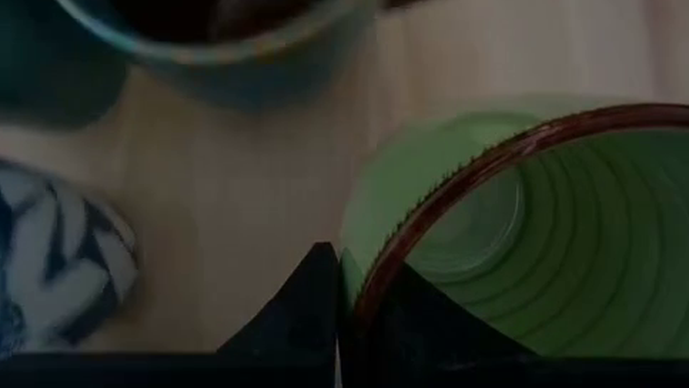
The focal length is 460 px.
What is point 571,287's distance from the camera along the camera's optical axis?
0.143 metres

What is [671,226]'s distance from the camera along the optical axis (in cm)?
12.7

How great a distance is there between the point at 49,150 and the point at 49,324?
0.406ft

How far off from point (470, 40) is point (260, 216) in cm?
15.7

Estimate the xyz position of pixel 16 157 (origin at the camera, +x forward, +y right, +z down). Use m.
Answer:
(0.217, -0.164, -0.018)

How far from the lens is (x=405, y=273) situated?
0.089 m

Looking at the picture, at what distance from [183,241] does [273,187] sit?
0.164 ft

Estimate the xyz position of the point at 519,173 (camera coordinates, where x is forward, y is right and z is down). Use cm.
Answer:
(15.1, 5.6, -0.7)

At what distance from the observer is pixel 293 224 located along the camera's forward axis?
217 mm

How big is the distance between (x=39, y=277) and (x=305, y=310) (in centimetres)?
9.2

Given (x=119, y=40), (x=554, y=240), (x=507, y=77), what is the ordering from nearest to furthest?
(x=119, y=40)
(x=554, y=240)
(x=507, y=77)

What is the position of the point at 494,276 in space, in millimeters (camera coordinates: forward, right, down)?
(153, 48, 27)

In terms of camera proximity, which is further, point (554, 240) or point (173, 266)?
point (173, 266)

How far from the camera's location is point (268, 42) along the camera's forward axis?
106 millimetres

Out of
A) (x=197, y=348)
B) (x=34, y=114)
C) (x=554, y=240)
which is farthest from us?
(x=197, y=348)

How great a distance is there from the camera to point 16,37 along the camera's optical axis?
0.139 m

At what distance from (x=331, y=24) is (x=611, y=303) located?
0.110 meters

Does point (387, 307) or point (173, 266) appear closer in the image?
point (387, 307)

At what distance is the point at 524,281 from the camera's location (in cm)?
15.0

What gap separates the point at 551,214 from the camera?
0.149 meters

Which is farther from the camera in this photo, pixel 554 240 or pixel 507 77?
pixel 507 77

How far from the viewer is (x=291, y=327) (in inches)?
2.59

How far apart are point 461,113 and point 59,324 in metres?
0.218
